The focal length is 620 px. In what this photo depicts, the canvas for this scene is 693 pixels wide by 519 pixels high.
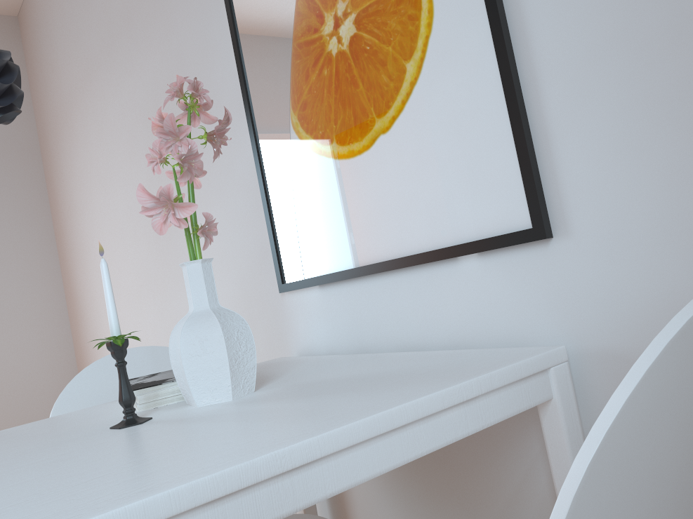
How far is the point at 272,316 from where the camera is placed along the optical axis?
5.45 feet

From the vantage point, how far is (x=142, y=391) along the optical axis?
110cm

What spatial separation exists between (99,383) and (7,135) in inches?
98.1

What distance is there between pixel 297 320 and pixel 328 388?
625 millimetres

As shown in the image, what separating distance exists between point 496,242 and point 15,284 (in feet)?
9.83

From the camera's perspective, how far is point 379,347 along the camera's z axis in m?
1.33

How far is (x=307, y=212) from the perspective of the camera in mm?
1451

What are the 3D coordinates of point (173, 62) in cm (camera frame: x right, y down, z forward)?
(-55, -62, 194)

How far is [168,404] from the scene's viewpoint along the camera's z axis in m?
1.11

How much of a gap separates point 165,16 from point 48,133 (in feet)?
5.38

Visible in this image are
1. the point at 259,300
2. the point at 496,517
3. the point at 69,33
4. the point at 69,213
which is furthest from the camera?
the point at 69,213

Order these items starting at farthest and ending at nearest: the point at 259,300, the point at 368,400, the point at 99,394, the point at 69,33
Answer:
the point at 69,33 > the point at 259,300 > the point at 99,394 > the point at 368,400

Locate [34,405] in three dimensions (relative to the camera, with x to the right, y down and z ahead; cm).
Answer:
(-163, 76, 323)

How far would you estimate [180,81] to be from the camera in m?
1.07

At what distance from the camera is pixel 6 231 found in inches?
129

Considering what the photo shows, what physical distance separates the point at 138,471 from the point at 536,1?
84cm

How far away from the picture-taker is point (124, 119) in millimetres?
2341

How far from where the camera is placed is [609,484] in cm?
40

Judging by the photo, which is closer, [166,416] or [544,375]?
[544,375]

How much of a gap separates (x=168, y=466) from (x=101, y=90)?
2.22 m

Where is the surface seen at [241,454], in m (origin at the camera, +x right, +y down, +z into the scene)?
(-0.11, 0.20, 0.64)

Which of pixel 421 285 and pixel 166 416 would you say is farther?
pixel 421 285
